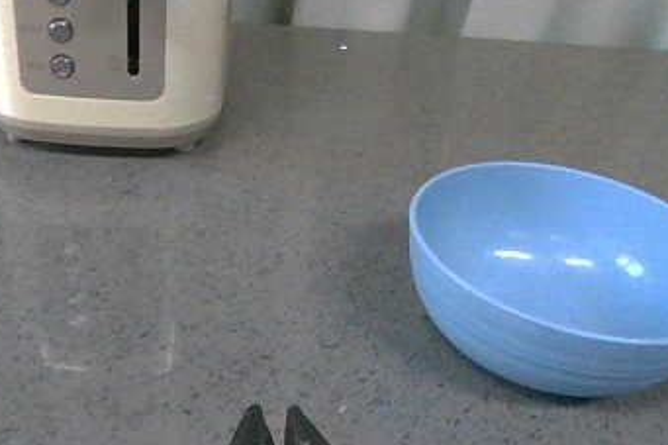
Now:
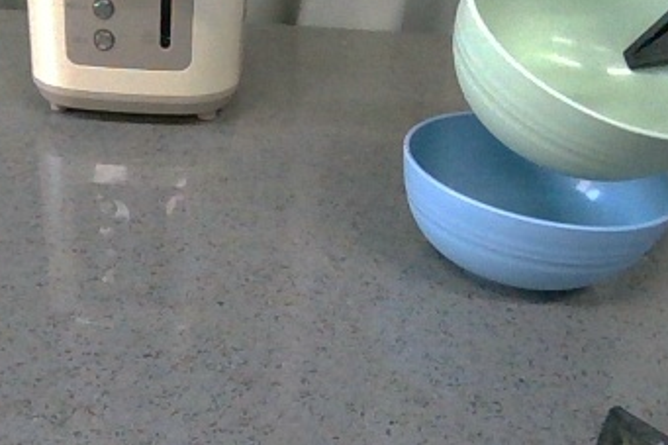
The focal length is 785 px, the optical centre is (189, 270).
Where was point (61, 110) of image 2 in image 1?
[19, 141]
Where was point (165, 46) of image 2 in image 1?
[133, 73]
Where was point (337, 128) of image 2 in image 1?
[333, 160]
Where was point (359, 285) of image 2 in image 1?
[354, 383]
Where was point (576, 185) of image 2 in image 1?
[615, 258]
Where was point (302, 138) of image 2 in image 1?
[293, 174]
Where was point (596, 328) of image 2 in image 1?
[637, 443]
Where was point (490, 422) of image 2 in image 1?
out of view
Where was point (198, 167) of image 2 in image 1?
[172, 215]
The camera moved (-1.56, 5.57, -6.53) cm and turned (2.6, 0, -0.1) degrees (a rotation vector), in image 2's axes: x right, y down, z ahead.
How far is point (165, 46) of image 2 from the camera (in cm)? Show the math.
In image 1: (133, 73)
Lens distortion: small
Corrected for the turn = (133, 73) rotated by (-2.6, 0, 0.1) degrees = (134, 110)
Disparity in y = 110 - 46 = 64 px
Pixels from centre = 110 - 270 = -160 px
Depth = (focal length * move down - pixels from centre * move ahead) / disparity = (785 * 5.57 - (-160) * (-6.53)) / 64 = (4372.45 - 1044.8) / 64 = 3327.65 / 64 = 52.0 cm
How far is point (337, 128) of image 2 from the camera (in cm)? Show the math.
In image 1: (333, 160)
Lens distortion: small
Corrected for the turn = (333, 160) rotated by (-2.6, 0, 0.1) degrees = (332, 196)
Disparity in y = 196 - 128 = 68 px
Pixels from centre = 196 - 270 = -74 px
Depth = (focal length * move down - pixels from centre * move ahead) / disparity = (785 * 5.57 - (-74) * (-6.53)) / 68 = (4372.45 - 483.22) / 68 = 3889.23 / 68 = 57.2 cm
